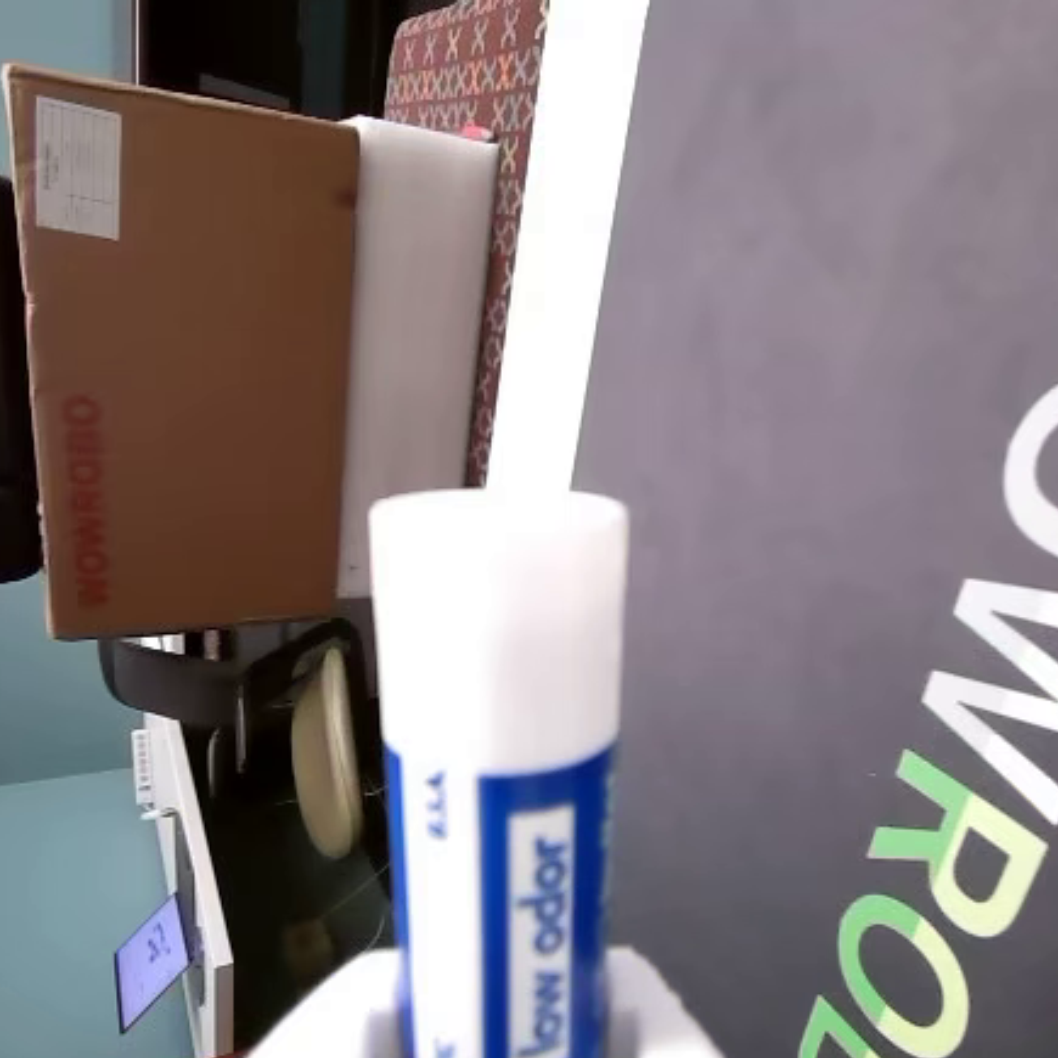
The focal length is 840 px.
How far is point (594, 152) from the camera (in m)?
0.33
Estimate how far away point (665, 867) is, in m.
0.31
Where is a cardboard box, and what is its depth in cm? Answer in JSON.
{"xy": [181, 366], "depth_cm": 65.9}
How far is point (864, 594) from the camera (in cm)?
22.5
